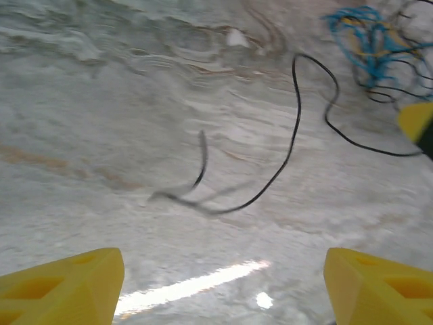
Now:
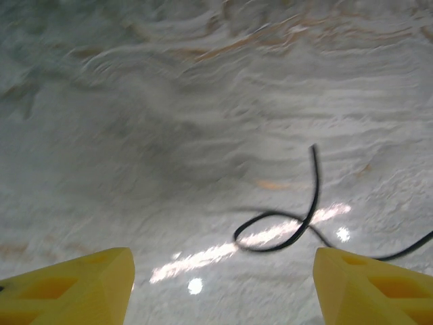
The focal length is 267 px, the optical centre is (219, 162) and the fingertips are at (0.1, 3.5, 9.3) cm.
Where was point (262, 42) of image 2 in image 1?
[238, 74]
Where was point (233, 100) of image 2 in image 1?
[219, 101]
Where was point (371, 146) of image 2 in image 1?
[293, 147]
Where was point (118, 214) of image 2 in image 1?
[137, 155]
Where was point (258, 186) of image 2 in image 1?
[228, 156]
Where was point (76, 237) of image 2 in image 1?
[104, 165]
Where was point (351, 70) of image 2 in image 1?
[284, 101]
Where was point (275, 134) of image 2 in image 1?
[240, 126]
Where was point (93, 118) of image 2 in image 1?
[134, 89]
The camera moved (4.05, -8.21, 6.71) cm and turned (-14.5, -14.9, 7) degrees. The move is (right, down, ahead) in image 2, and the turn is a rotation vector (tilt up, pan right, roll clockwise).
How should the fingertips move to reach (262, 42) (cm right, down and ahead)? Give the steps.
Same point in image 1: (238, 74)
Lens distortion: small
Corrected for the turn = (238, 74) rotated by (14.5, 14.9, -7) degrees = (301, -24)
Disparity in y = -24 - 42 = -66 px
Pixels from centre = -24 - 162 = -186 px
Depth = (focal length × move down - pixels from centre × move ahead) / disparity = (267 × (-8.21) - (-186) × 6.71) / (-66) = (-2192.07 - (-1248.06)) / (-66) = -944.01 / (-66) = 14.3 cm
Right of the camera = (x - centre x) × depth / focal length = (262 - 219) × 14.3 / 267 = 2.3 cm
Down from the camera = (y - centre y) × depth / focal length = (42 - 162) × 14.3 / 267 = -6.4 cm
From the fingertips = (right, down, depth) - fingertips = (2.3, -6.4, 14.3) - (0.1, 3.5, 9.3) = (2.2, -9.9, 5.0) cm
Between the fingers? no
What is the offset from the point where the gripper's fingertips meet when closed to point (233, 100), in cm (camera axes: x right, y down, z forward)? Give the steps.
Same point in image 1: (219, 101)
Lens distortion: small
Corrected for the turn = (219, 101) rotated by (14.5, 14.9, -7) degrees = (281, 16)
Disparity in y = 16 - 100 = -84 px
Pixels from centre = 16 - 162 = -146 px
Depth = (focal length × move down - pixels from centre × move ahead) / disparity = (267 × (-8.21) - (-146) × 6.71) / (-84) = (-2192.07 - (-979.66)) / (-84) = -1212.41 / (-84) = 14.4 cm
Right of the camera = (x - centre x) × depth / focal length = (233 - 219) × 14.4 / 267 = 0.8 cm
Down from the camera = (y - centre y) × depth / focal length = (100 - 162) × 14.4 / 267 = -3.3 cm
From the fingertips = (right, down, depth) - fingertips = (0.8, -3.3, 14.4) - (0.1, 3.5, 9.3) = (0.7, -6.8, 5.1) cm
Between the fingers? no
